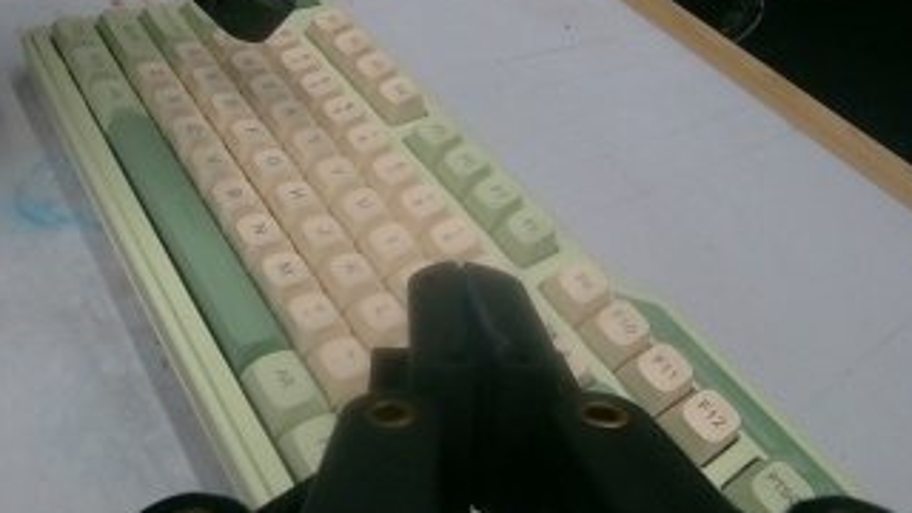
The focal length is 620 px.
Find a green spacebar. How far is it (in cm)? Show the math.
Location: (226, 297)
Opposite edges: (168, 250), (215, 223)
Span in pixels = √((215 - 168)² + (250 - 223)²) = 54 px
True span ≈ 1.7 cm
Depth = focal length × true span / span in pixels = 620 × 1.7 / 54 = 19.5 cm
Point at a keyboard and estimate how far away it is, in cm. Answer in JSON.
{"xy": [292, 180], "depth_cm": 22.6}
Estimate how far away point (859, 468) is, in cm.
23.1
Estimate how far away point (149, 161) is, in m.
0.219
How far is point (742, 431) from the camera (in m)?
0.191
